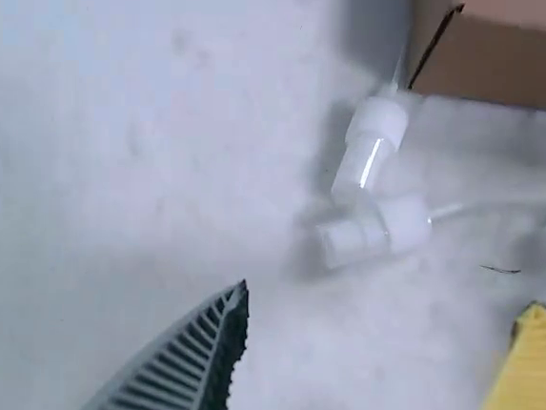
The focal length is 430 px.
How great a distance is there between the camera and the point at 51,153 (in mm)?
182

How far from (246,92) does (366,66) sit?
2.18 inches

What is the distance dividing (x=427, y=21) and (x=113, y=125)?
0.442 ft

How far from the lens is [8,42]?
19.4 cm

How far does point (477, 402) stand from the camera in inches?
6.32

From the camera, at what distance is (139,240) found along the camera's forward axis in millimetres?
174

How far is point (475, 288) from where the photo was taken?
0.560ft

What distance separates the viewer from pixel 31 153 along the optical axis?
0.182 metres

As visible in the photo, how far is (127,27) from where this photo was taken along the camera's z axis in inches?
7.74

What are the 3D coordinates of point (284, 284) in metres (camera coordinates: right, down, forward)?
(0.005, 0.032, 0.171)

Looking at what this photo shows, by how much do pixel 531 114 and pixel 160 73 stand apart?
6.50 inches

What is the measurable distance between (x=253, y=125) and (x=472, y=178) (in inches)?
3.78

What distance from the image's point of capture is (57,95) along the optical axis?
18.8cm

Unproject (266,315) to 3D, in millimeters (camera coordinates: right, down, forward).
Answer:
(-3, 43, 168)

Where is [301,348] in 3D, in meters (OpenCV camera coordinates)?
(0.011, 0.055, 0.165)

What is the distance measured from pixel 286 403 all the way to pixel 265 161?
0.315ft

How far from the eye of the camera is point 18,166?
18.1cm

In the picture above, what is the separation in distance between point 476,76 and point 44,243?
18.7cm
